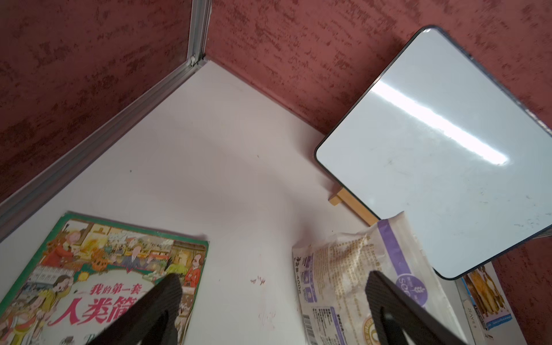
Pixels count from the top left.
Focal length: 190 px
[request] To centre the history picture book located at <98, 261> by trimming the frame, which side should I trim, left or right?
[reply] right
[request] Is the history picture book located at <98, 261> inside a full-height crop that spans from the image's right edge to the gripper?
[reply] no
